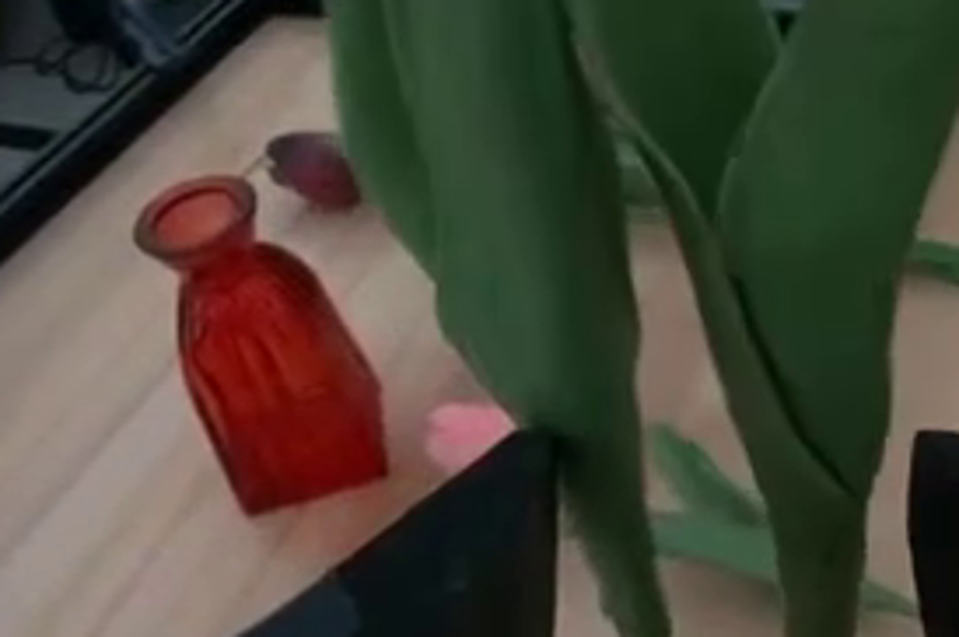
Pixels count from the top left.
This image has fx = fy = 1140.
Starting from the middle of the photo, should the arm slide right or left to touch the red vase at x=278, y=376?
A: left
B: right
A: left
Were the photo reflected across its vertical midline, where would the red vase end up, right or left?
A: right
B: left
A: right
